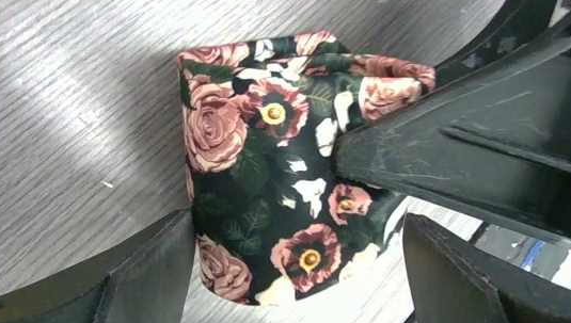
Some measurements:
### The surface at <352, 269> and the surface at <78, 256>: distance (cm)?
9.0

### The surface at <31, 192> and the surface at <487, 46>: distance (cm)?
17.2

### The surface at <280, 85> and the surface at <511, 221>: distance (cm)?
8.4

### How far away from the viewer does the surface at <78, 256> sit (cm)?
15.2

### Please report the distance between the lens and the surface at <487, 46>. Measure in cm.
18.2

